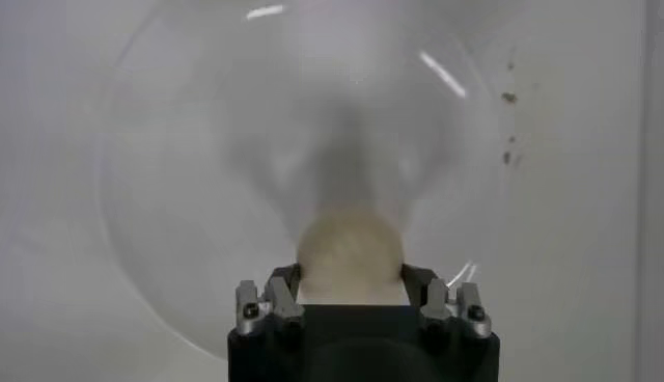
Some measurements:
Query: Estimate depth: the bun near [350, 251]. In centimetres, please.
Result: roughly 24.1 centimetres
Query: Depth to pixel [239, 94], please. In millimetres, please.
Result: roughly 268 millimetres
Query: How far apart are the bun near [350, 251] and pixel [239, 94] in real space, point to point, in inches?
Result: roughly 5.9 inches
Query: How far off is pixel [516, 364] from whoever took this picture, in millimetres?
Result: roughly 325 millimetres
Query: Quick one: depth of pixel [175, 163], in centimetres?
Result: roughly 25.8 centimetres
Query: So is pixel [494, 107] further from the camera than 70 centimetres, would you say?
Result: no
